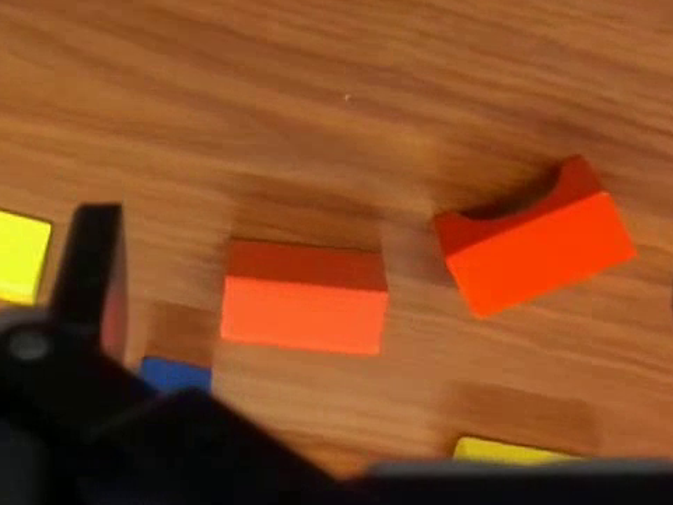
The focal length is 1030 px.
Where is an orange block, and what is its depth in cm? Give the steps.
Pixel: (535, 249)
Edge pixels: (452, 273), (612, 203)
Span in pixels = sqrt((612 - 452)**2 + (273 - 203)**2) = 175 px
Physical span ~ 6.1 cm
Distance from the camera = focal length * physical span / span in pixels = 1030 * 6.1 / 175 = 35.9 cm
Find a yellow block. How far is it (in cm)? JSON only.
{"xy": [6, 242], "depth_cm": 39.6}
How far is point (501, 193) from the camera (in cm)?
38.8
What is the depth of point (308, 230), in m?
0.40
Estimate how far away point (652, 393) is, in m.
0.42
